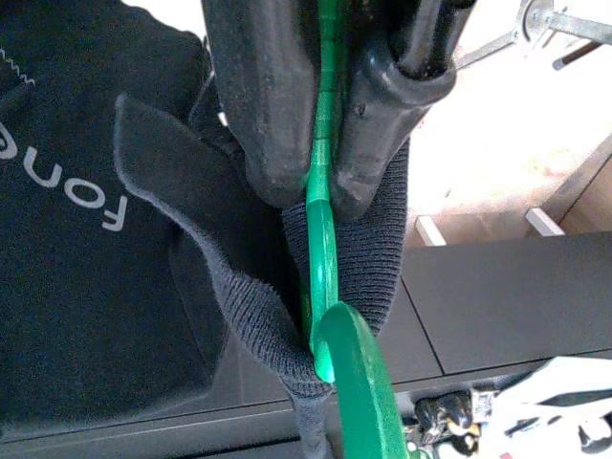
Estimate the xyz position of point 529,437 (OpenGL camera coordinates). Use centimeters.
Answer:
(46.4, -41.1, -78.7)

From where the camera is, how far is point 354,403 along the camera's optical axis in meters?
0.057

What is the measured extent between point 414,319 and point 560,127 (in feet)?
2.346

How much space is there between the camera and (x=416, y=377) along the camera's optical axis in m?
0.702

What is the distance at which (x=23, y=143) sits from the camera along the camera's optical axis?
0.189 meters

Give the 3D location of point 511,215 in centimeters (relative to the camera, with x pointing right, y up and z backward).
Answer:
(67.6, 8.1, -124.8)

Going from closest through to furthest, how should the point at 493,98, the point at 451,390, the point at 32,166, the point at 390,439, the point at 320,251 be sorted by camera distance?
1. the point at 390,439
2. the point at 320,251
3. the point at 32,166
4. the point at 451,390
5. the point at 493,98

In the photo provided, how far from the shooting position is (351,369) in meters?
0.060

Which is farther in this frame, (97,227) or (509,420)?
(509,420)

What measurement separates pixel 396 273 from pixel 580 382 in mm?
799

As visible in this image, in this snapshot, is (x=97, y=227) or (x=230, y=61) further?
(x=97, y=227)

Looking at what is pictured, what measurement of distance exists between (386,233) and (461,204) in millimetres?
1168

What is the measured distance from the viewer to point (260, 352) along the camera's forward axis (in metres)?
0.088

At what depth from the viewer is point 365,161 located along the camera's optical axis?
73 mm

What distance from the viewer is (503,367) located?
0.730m

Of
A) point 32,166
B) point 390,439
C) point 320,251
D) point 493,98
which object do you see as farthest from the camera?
point 493,98

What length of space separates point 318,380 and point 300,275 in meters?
0.029

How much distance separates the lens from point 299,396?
0.095m

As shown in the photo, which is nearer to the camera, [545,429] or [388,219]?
[388,219]

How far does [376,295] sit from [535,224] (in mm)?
1383

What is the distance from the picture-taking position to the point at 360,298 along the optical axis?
0.101 meters

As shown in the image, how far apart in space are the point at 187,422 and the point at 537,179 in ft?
3.806

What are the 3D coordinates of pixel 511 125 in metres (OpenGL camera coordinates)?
(0.545, 0.305, -1.003)
